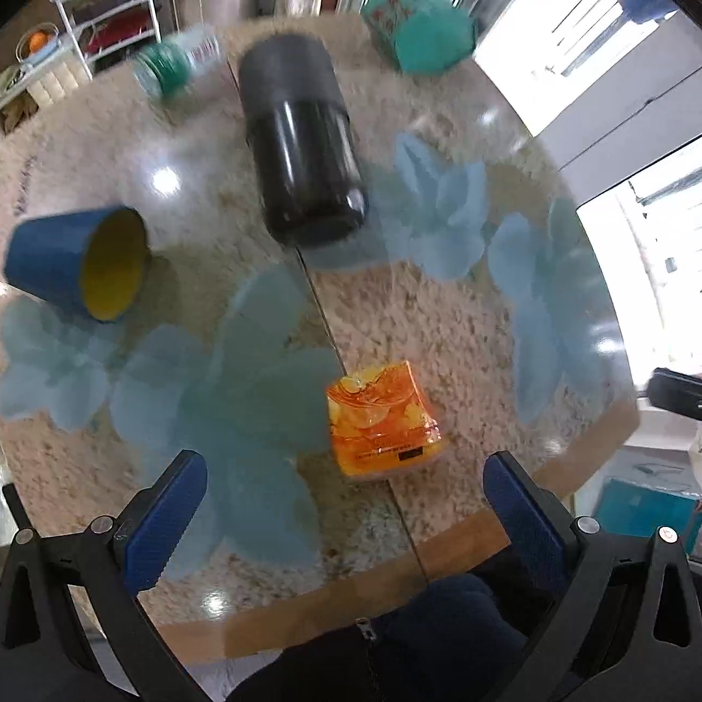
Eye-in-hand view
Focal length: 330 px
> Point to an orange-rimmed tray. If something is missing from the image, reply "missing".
missing
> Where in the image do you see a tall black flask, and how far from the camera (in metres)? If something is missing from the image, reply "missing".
(303, 145), 0.16 m
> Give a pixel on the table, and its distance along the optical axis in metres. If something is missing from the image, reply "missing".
(465, 346), 0.24 m
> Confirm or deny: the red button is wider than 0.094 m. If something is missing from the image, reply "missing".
missing
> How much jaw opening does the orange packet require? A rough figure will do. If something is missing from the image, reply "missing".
0.06 m
